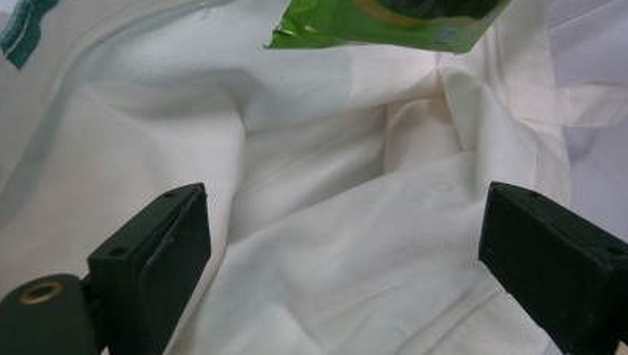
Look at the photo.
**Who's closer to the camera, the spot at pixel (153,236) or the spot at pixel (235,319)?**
the spot at pixel (153,236)

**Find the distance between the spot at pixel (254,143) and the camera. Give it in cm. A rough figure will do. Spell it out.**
nineteen centimetres

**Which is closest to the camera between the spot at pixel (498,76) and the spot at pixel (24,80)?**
the spot at pixel (24,80)

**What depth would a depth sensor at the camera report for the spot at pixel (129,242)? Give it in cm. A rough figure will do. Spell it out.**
six centimetres

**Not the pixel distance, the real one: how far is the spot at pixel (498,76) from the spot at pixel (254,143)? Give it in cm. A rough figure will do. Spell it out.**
fifteen centimetres

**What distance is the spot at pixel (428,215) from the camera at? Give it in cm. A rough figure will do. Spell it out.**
thirteen centimetres

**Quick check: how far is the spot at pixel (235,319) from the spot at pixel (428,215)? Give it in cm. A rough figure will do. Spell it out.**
nine centimetres

